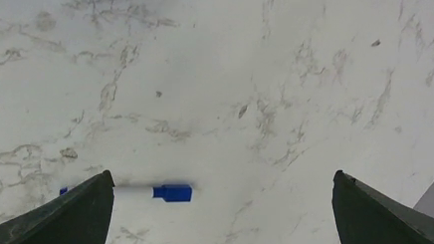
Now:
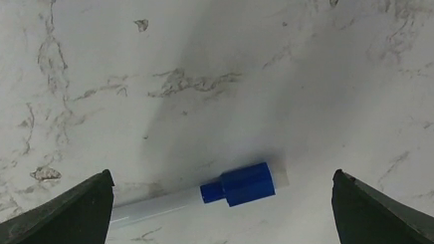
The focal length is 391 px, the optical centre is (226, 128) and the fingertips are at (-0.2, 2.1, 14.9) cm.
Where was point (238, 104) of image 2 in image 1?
[186, 148]
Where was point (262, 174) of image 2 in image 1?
[188, 189]
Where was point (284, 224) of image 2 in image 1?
[183, 227]
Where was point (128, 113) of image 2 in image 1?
[132, 134]
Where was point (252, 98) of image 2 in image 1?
[193, 147]
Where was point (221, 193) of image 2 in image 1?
[164, 193]
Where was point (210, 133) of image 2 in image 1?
[167, 159]
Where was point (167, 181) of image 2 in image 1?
[133, 180]
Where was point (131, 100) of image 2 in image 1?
[136, 128]
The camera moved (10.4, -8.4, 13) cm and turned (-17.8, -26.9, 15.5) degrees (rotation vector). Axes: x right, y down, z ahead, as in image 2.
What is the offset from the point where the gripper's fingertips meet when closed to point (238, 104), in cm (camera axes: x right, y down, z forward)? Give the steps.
Same point in image 1: (186, 148)
Lens distortion: small
With the camera's turn undone = (186, 148) rotated by (17.8, 26.9, -15.5) degrees = (367, 4)
Shift in x = 367 - 238 = 129 px
Pixels from centre = 367 - 226 = 141 px
Depth = (focal length * move right - pixels from centre * move ahead) / shift = (391 * 10.4 - 141 * 13) / 129 = (4066.4 - 1833) / 129 = 2233.4 / 129 = 17.3 cm
Right of the camera = (x - centre x) * depth / focal length = (238 - 226) * 17.3 / 391 = 0.5 cm
Down from the camera = (y - centre y) * depth / focal length = (104 - 128) * 17.3 / 391 = -1.1 cm
Offset = (right, down, depth) - fingertips = (0.5, -1.1, 17.3) - (-0.2, 2.1, 14.9) = (0.7, -3.2, 2.4) cm
Is that point where the fingertips would close? no
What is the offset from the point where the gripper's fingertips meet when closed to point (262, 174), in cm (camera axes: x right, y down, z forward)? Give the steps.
Same point in image 1: (188, 189)
Lens distortion: small
With the camera's turn undone = (188, 189) rotated by (17.8, 26.9, -15.5) degrees = (380, 47)
Shift in y = 47 - 174 = -127 px
Pixels from centre = 47 - 128 = -81 px
Depth = (focal length * move down - pixels from centre * move ahead) / shift = (391 * (-8.4) - (-81) * 13) / (-127) = (-3284.4 - (-1053)) / (-127) = -2231.4 / (-127) = 17.6 cm
Right of the camera = (x - centre x) * depth / focal length = (262 - 226) * 17.6 / 391 = 1.6 cm
Down from the camera = (y - centre y) * depth / focal length = (174 - 128) * 17.6 / 391 = 2.1 cm
Offset = (right, down, depth) - fingertips = (1.6, 2.1, 17.6) - (-0.2, 2.1, 14.9) = (1.8, 0.0, 2.7) cm
Is that point where the fingertips would close? no
